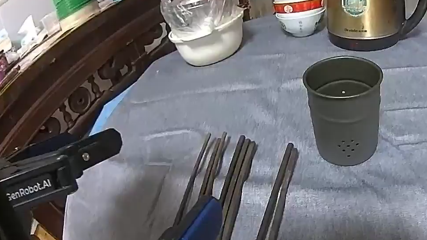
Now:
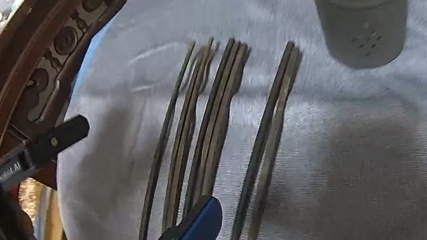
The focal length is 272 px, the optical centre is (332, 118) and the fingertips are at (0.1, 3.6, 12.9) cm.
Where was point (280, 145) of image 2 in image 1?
[283, 220]
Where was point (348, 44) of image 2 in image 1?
[334, 149]
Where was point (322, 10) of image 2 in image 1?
[315, 124]
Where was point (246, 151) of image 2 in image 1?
[255, 223]
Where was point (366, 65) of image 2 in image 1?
[347, 164]
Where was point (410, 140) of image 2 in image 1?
[379, 216]
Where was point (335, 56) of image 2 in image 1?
[324, 157]
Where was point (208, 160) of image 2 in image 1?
[225, 228]
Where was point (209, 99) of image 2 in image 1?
[225, 182]
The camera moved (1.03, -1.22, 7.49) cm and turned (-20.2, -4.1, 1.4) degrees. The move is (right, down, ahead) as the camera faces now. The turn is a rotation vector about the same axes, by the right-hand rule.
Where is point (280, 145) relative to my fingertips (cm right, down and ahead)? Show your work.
Match in image 1: (283, 220)
Lens distortion: too large to triangulate
Depth by eye: about 20.0 cm
Right of the camera = (x - centre x) * depth / focal length = (280 - 332) * 20.0 / 272 = -3.8 cm
Down from the camera = (y - centre y) * depth / focal length = (145 - 118) * 20.0 / 272 = 2.0 cm
From the fingertips = (right, down, depth) - fingertips = (-3.8, 2.0, 20.0) - (0.1, 3.6, 12.9) = (-3.9, -1.6, 7.1) cm
Between the fingers? no
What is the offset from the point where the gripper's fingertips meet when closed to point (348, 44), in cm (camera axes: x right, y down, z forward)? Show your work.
Match in image 1: (334, 149)
Lens distortion: small
Corrected for the turn = (334, 149) rotated by (20.2, 4.1, -1.4) degrees = (354, 51)
Disparity in y = 51 - 44 = 7 px, too small to triangulate
Depth by eye: about 20.3 cm
Right of the camera = (x - centre x) * depth / focal length = (348 - 332) * 20.3 / 272 = 1.2 cm
Down from the camera = (y - centre y) * depth / focal length = (44 - 118) * 20.3 / 272 = -5.5 cm
From the fingertips = (right, down, depth) - fingertips = (1.2, -5.5, 20.3) - (0.1, 3.6, 12.9) = (1.1, -9.1, 7.4) cm
Between the fingers? no
